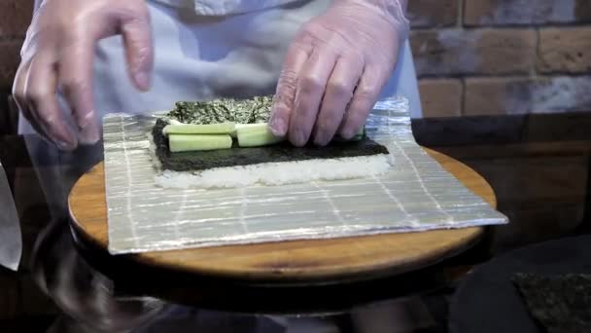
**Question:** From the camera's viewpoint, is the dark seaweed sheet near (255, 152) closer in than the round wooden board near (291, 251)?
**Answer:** no

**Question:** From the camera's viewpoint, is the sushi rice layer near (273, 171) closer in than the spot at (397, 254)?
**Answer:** no

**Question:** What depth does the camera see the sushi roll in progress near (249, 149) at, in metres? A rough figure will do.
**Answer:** Close to 0.81 metres.

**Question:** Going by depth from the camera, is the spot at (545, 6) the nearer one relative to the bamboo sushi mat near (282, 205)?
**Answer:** no

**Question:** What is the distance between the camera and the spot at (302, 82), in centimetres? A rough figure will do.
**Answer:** It's roughly 79 centimetres from the lens.

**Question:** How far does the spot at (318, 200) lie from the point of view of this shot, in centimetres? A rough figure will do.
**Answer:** Close to 71 centimetres.

